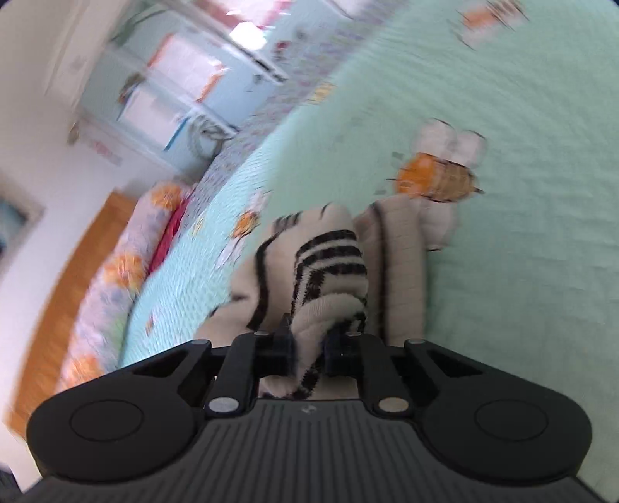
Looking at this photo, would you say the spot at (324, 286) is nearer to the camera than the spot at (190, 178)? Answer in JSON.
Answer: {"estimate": true}
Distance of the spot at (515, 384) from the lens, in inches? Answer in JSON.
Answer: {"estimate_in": 2.1}
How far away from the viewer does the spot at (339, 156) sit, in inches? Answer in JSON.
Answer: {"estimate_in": 14.8}
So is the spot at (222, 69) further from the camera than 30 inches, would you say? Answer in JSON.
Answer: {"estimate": true}
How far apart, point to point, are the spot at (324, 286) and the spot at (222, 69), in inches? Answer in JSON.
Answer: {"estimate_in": 94.6}
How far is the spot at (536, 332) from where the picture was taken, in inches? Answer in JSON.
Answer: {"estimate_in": 4.2}
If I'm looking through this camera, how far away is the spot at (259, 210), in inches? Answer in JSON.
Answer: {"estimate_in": 20.1}
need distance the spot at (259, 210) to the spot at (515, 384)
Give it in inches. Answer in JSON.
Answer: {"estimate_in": 19.3}
